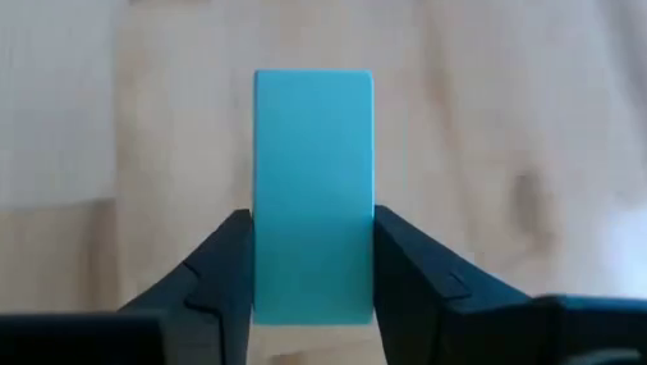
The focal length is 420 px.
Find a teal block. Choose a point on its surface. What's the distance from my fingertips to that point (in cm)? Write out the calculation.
Where the fingertips would meet: pixel (308, 227), depth ~ 10.9 cm
Teal block: pixel (312, 103), depth ~ 9.6 cm
Forward = object depth - fingertip depth = 9.6 - 10.9 = -1.3 cm
Right of the fingertips ~ 0.0 cm
Down from the fingertips ~ -3.1 cm
Distance = sqrt(forward**2 + right**2 + down**2) = sqrt((-1.3)**2 + 0.0**2 + (-3.1)**2) = 3.4 cm
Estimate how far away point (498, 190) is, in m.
0.15
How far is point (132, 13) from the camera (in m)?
0.14
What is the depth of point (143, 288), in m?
0.12
